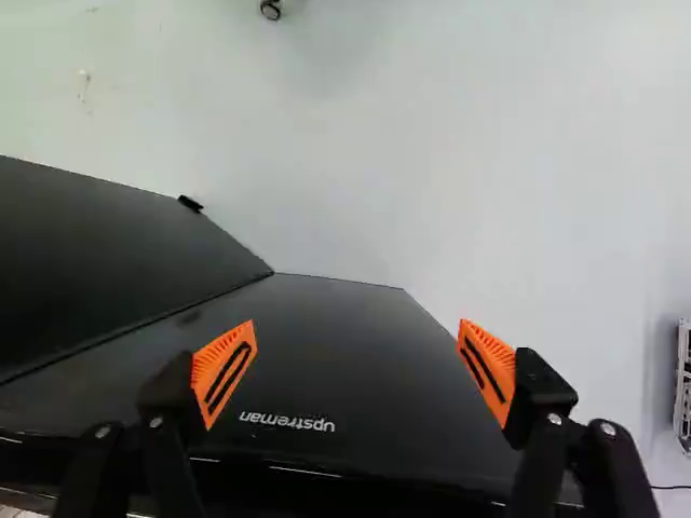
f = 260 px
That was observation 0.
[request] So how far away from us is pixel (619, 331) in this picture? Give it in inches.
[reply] 37.7 inches
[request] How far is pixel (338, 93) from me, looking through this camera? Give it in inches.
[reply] 34.2 inches
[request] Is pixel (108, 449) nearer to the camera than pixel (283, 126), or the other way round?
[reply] pixel (108, 449)
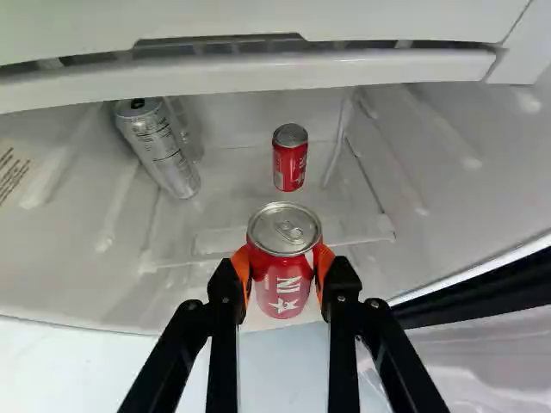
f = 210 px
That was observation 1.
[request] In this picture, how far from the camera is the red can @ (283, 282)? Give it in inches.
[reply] 6.1 inches
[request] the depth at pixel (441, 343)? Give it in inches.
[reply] 10.3 inches
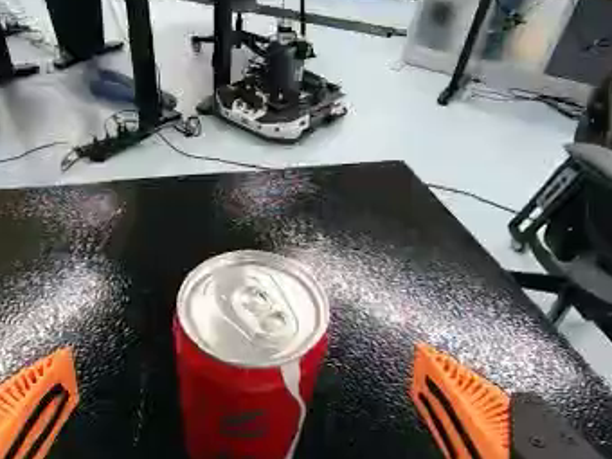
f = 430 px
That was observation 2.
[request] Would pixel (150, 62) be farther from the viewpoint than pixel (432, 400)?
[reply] yep
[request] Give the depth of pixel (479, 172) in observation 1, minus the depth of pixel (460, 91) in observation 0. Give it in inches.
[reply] -26.8 inches
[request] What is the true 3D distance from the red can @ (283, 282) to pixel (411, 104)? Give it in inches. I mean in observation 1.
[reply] 11.1 inches
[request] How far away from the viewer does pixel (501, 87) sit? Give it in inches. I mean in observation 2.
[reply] 129.1 inches
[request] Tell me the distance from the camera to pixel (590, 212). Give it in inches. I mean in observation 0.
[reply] 36.1 inches
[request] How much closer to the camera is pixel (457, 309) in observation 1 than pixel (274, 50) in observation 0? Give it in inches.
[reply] 23.8 inches
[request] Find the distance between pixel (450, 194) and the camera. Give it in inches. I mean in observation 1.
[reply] 8.9 inches
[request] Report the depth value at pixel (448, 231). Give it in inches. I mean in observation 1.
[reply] 9.3 inches
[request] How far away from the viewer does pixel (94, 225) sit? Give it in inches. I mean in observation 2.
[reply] 12.7 inches
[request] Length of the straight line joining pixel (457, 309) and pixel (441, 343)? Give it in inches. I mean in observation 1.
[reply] 2.2 inches
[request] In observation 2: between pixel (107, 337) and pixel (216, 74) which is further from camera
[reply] pixel (216, 74)
